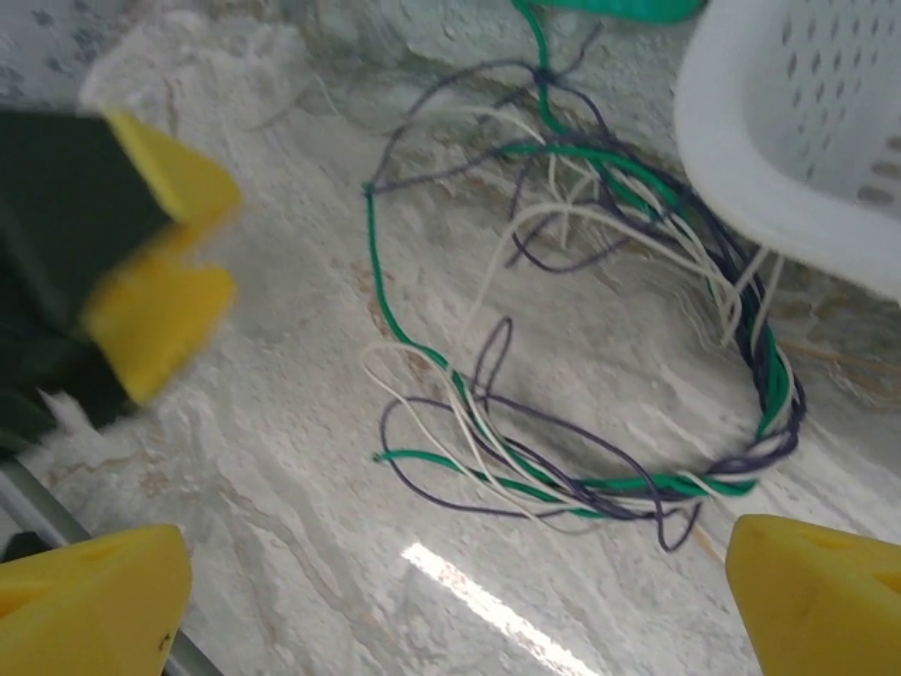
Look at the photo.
[INFO] the metal post at (30,503) fingertip range (millimetres): 394
[INFO] the white basket at (790,85) target offset from the fingertips (millimetres; count right and up and forward as positive): (88, 71, 88)
